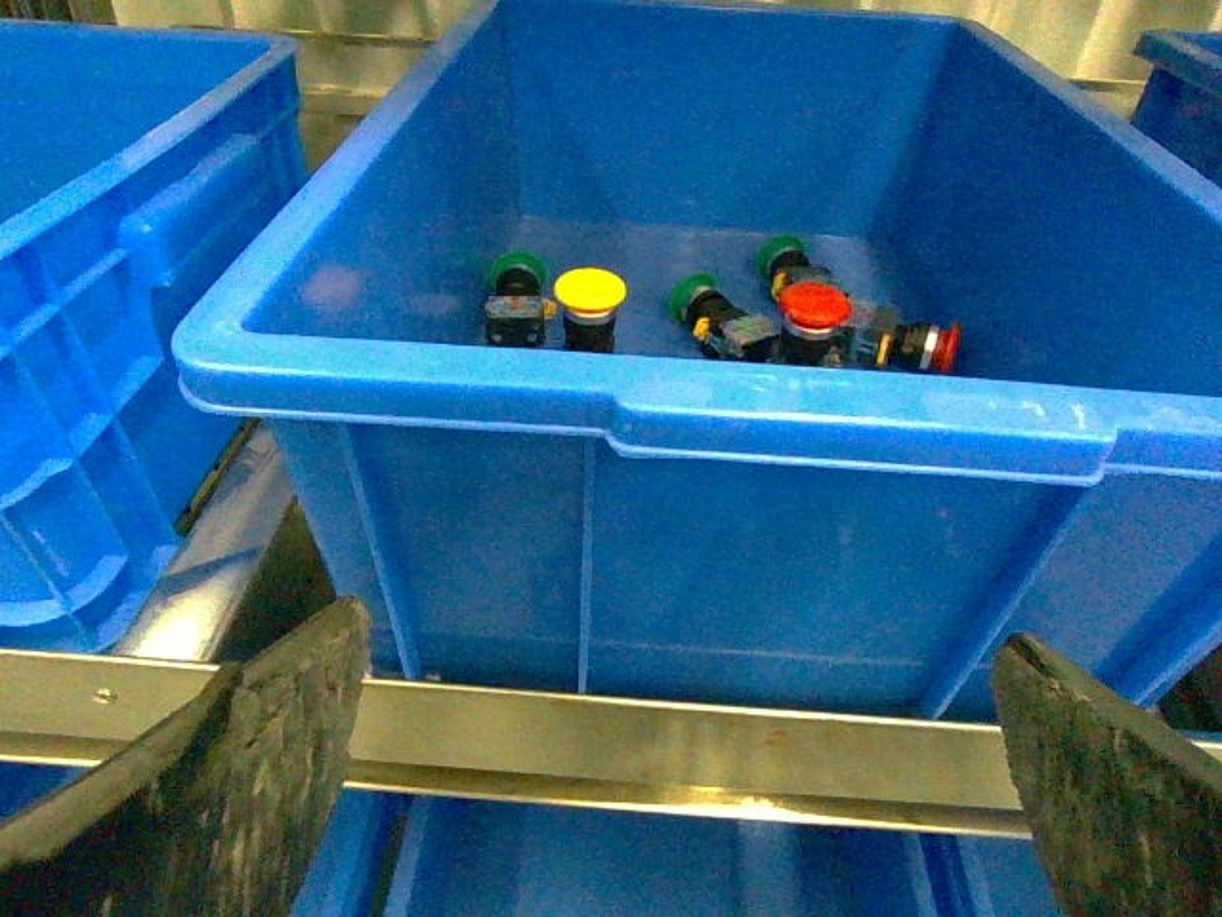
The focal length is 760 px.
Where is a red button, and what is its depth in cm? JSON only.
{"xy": [816, 306], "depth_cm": 43.9}
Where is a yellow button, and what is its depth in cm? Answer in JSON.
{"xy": [592, 291], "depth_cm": 44.0}
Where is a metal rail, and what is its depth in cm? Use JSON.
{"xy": [104, 698], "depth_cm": 28.0}
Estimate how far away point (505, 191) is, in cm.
56.2
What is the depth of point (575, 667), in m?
0.285
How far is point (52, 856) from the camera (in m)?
0.060
